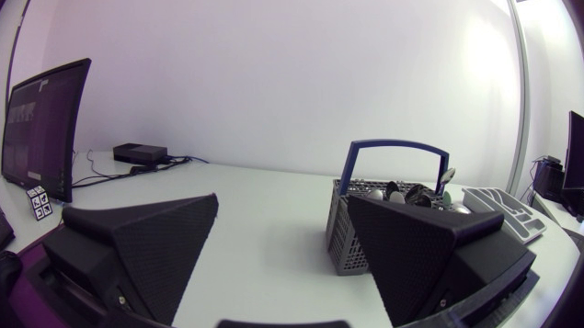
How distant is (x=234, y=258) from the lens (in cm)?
31.8

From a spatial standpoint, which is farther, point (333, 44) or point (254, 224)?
point (333, 44)

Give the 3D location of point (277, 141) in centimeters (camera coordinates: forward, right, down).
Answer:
(78.5, -5.6, -8.3)

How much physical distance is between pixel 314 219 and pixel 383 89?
1.872 ft

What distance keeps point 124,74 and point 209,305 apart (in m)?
1.048

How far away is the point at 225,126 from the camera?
2.521 feet

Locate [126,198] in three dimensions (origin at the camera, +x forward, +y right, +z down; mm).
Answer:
(414, -429, 102)

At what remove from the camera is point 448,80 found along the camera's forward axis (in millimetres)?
696

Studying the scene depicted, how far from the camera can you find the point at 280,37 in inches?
26.33

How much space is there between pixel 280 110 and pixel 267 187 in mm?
296

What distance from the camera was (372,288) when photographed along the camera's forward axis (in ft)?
0.877

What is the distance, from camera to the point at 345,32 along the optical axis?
2.162 ft

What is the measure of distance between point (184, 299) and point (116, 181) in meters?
0.512

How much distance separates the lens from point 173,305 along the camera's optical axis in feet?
0.186

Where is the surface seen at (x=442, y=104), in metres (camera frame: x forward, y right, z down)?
(0.729, 0.682, -0.251)

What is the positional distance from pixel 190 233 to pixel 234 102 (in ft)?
2.418

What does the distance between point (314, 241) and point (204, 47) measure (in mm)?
775

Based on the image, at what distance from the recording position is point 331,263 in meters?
0.331

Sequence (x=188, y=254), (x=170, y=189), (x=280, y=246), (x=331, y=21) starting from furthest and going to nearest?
(x=331, y=21) > (x=170, y=189) > (x=280, y=246) > (x=188, y=254)

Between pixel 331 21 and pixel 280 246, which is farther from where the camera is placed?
pixel 331 21

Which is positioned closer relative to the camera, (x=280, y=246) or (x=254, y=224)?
(x=280, y=246)

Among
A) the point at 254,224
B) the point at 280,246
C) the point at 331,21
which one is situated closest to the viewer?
the point at 280,246

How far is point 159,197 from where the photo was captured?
465 mm
